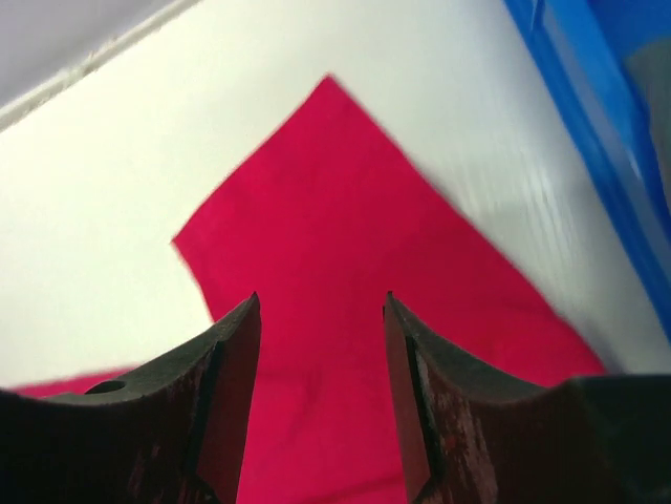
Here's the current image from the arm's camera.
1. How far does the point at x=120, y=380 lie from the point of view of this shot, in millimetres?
80 millimetres, roughly.
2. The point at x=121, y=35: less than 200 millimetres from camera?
no
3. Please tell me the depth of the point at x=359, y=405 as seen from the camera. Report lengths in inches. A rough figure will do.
The point at x=359, y=405 sits about 11 inches away.
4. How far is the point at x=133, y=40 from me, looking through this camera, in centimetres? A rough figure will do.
It's 31 centimetres away.
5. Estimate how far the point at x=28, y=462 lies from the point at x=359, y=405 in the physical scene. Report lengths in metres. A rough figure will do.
It comes to 0.25 metres.
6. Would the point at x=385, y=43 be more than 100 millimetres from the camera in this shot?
yes
